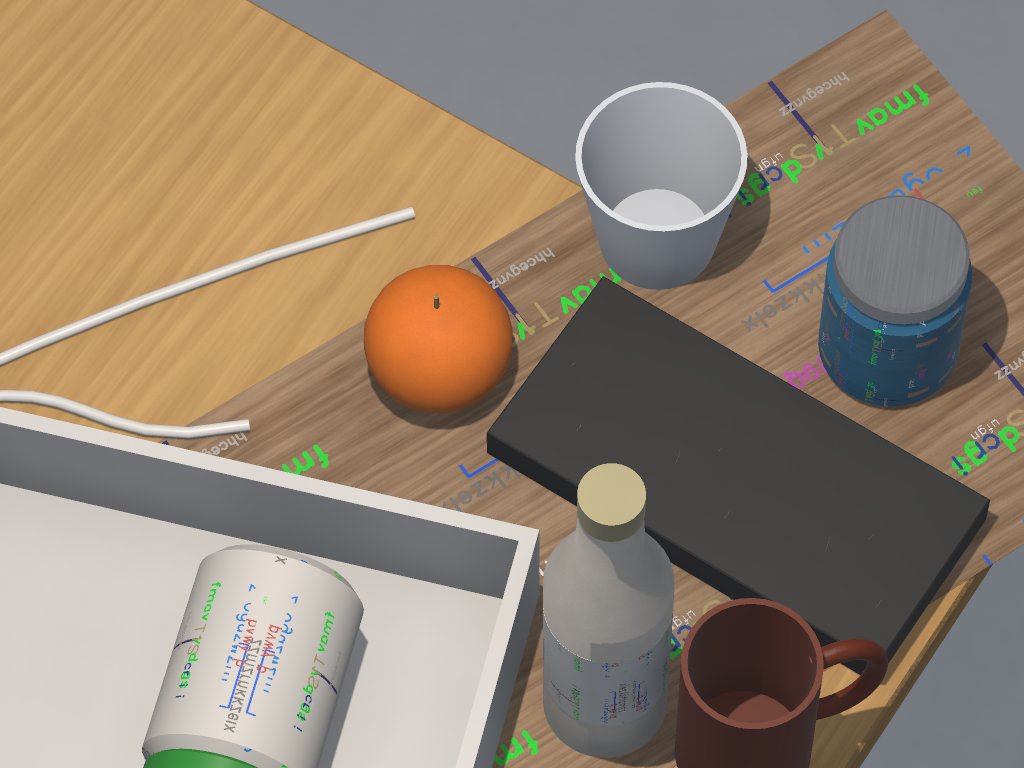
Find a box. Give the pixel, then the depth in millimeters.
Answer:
(741, 471), 2127 millimeters

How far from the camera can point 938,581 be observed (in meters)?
2.110

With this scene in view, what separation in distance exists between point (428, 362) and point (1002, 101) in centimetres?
124.3

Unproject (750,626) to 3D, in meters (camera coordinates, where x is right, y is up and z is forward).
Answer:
(0.111, -0.113, 2.027)

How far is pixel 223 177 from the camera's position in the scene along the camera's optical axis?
87.89 inches

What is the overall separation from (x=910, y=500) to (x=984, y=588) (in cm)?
98.5

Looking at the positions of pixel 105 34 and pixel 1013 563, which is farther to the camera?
pixel 1013 563

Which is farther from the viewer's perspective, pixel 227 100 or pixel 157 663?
pixel 227 100

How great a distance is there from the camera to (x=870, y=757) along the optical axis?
303.2cm

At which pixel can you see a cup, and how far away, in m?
(660, 180), 2.217 m

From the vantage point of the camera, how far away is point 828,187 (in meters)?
2.227

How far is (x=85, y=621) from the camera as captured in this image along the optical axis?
2.116 meters

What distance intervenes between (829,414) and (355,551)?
9.58 inches

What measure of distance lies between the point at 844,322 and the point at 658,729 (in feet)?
0.712

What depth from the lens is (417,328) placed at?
2.117m

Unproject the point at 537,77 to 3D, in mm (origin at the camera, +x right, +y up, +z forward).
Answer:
(19, 232, 3284)

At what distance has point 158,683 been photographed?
210.1 cm

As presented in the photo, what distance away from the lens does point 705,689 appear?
2079 mm

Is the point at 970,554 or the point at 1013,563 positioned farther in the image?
the point at 1013,563
